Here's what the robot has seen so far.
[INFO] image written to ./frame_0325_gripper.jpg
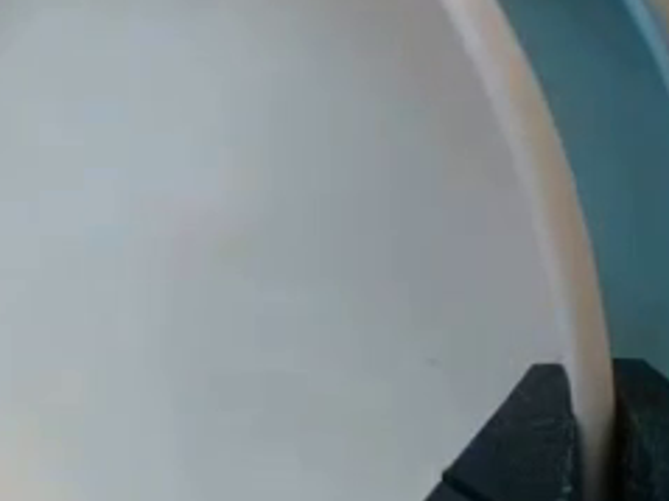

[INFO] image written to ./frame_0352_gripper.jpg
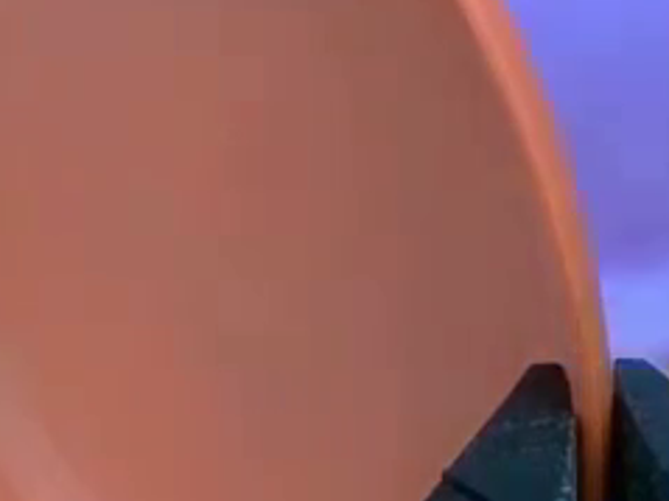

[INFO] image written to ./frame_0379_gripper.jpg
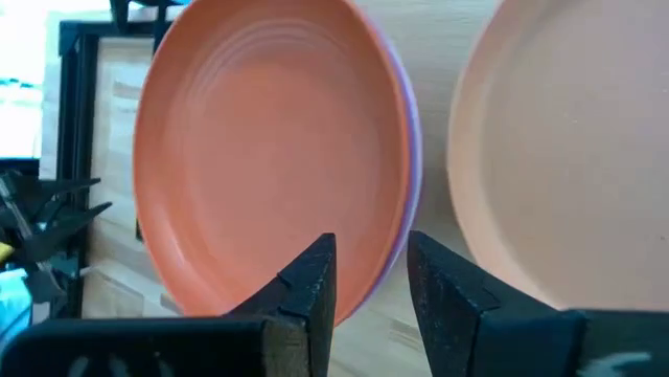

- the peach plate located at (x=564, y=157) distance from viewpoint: 145 mm
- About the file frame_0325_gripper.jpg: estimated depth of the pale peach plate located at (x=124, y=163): 159 mm
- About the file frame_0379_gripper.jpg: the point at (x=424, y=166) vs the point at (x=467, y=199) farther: the point at (x=424, y=166)
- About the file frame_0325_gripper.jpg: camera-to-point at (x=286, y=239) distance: 139 mm
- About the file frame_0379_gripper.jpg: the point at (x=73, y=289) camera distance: 625 mm
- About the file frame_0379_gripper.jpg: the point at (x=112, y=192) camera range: 581 mm
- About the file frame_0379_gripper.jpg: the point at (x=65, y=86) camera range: 598 mm
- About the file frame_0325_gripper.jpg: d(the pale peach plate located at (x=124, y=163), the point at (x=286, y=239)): 36 mm
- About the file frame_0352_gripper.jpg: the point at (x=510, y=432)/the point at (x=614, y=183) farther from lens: the point at (x=614, y=183)
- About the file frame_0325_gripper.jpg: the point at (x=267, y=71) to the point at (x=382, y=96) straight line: 23 mm
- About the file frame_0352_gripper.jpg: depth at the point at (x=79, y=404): 191 mm
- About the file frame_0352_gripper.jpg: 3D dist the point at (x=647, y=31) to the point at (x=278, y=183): 132 mm
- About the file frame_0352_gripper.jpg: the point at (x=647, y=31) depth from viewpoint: 231 mm
